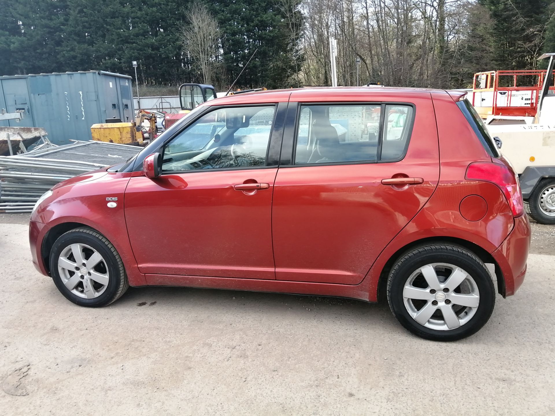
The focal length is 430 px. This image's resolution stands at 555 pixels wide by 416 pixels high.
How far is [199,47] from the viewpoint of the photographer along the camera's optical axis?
132 ft

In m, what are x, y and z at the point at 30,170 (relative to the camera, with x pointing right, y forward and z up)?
(-4.42, 7.74, 0.67)

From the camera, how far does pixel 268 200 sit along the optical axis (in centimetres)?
323

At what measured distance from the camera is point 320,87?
3746 millimetres

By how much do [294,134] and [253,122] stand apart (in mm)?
380

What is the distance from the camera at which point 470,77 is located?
35.3m

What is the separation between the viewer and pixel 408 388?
8.78 ft

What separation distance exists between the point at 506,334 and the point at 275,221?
1.95 m

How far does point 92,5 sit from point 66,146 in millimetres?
41002

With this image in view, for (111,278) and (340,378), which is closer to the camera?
(340,378)

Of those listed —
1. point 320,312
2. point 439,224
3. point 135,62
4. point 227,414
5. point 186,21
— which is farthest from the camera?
point 186,21

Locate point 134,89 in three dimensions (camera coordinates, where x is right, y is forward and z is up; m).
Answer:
(-14.76, 44.75, 12.28)

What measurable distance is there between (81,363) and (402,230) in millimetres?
2432

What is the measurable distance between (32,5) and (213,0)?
754 inches

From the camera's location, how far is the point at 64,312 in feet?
12.5

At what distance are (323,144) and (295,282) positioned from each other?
1081 mm

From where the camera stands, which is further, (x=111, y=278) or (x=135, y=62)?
(x=135, y=62)

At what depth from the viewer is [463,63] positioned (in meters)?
35.0

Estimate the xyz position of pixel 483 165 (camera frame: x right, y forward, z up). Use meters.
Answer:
(1.40, 2.95, 0.29)

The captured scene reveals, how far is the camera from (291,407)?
2.53m

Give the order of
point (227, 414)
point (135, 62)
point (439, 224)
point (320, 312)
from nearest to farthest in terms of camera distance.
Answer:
1. point (227, 414)
2. point (439, 224)
3. point (320, 312)
4. point (135, 62)

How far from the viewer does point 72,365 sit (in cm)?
300

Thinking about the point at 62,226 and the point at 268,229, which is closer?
the point at 268,229
